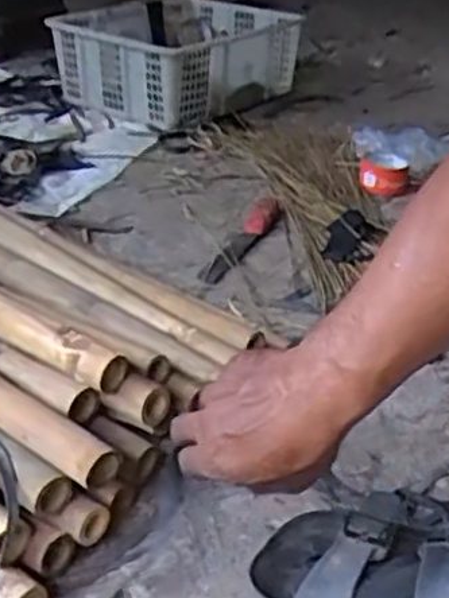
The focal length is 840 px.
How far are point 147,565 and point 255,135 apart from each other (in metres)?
1.167

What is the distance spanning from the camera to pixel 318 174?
4.761 ft

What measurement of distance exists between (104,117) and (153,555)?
1084 millimetres

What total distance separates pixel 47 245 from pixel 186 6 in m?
1.198

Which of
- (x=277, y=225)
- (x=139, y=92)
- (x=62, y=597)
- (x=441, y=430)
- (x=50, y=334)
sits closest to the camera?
(x=62, y=597)

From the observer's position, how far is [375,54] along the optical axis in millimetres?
2334

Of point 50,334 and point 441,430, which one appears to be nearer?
point 50,334

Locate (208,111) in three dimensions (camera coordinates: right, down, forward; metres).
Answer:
(-0.031, -0.369, 1.680)

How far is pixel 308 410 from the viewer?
1.578 feet

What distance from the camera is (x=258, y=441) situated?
501 millimetres

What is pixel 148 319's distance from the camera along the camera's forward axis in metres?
0.841

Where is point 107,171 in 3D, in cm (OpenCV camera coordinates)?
(-19.0, -20.7, 139.6)

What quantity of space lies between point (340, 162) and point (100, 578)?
1.022 meters

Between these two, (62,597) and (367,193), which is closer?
(62,597)

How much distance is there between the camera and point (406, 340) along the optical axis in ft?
1.483

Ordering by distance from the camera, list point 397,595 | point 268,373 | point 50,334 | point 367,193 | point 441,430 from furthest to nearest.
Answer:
1. point 367,193
2. point 441,430
3. point 50,334
4. point 397,595
5. point 268,373

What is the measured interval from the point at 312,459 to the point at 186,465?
0.111m

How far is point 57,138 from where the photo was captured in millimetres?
1497

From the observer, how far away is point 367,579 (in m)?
0.588

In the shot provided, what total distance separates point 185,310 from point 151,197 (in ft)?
1.591

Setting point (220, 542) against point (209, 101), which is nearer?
point (220, 542)

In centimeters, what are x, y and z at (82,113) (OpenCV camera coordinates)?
(-26.0, -34.1, 159.0)

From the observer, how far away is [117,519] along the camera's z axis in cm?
69.4
